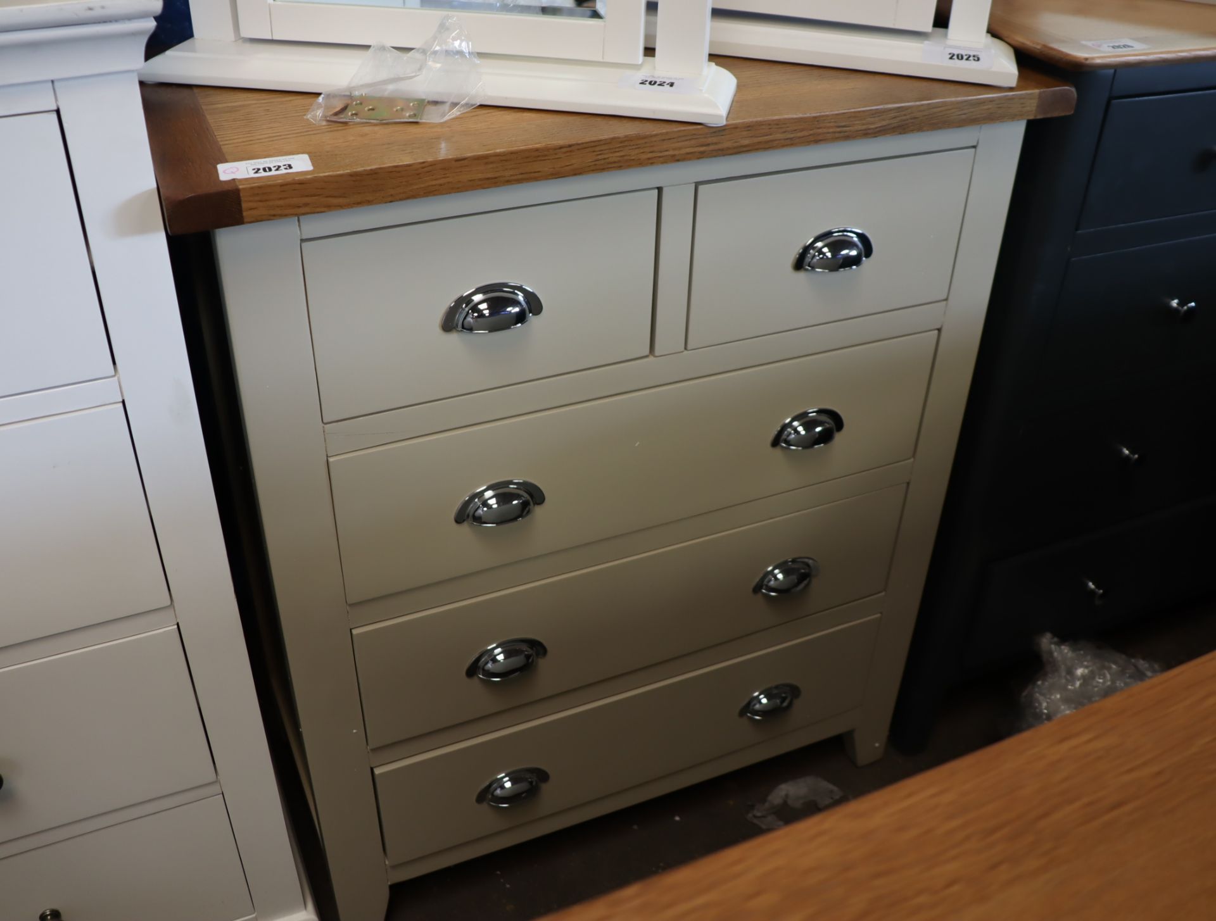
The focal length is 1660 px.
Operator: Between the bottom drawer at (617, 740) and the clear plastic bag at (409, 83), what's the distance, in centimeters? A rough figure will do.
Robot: 79 centimeters
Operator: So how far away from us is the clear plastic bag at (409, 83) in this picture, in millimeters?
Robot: 1523 millimeters
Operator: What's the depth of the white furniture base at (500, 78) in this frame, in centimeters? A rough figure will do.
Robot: 155 centimeters
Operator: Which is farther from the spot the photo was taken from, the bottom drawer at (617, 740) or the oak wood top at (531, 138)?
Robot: the bottom drawer
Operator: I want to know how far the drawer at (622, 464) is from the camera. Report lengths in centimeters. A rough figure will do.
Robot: 167 centimeters
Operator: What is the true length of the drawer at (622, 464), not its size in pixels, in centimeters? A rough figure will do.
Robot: 61 centimeters
